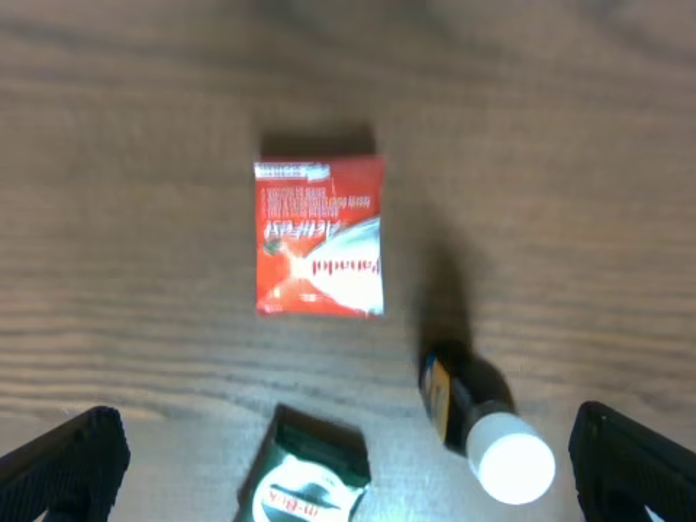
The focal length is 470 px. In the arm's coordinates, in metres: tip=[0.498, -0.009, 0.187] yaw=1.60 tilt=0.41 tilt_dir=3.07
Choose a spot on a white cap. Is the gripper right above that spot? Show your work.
White cap: at (512, 461)
Where the gripper would land: (322, 311)
Error right in the picture ≈ 0.074 m
Error up in the picture ≈ -0.047 m
Picture right, in the arm's axes = (cos(yaw), sin(yaw)) = (cos(1.60), sin(1.60)) = (-0.029, 1.000)
Picture up, in the arm's axes = (-sin(yaw), cos(yaw)) = (-1.000, -0.029)
Move = error right * picture right + error up * picture up = 0.074 * (-0.029, 1.000) + (-0.047) * (-1.000, -0.029) = (0.045, 0.075) m
Goal = tip + move = (0.498, -0.009) + (0.045, 0.075) = (0.543, 0.066) m
Length of the move = sqrt(0.045^2 + 0.075^2) = 0.087 m
Lined up (within 0.02 m)? 0.087 >= 0.02, so no
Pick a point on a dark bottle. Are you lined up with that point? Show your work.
Dark bottle: at (483, 429)
Where the gripper would land: (322, 311)
Error right in the picture ≈ 0.066 m
Error up in the picture ≈ -0.039 m
Picture right, in the arm's axes = (cos(yaw), sin(yaw)) = (cos(1.60), sin(1.60)) = (-0.029, 1.000)
Picture up, in the arm's axes = (-sin(yaw), cos(yaw)) = (-1.000, -0.029)
Move = error right * picture right + error up * picture up = 0.066 * (-0.029, 1.000) + (-0.039) * (-1.000, -0.029) = (0.037, 0.067) m
Goal = tip + move = (0.498, -0.009) + (0.037, 0.067) = (0.535, 0.058) m
Length of the move = sqrt(0.037^2 + 0.067^2) = 0.077 m
Lined up (within 0.02 m)? 0.077 >= 0.02, so no
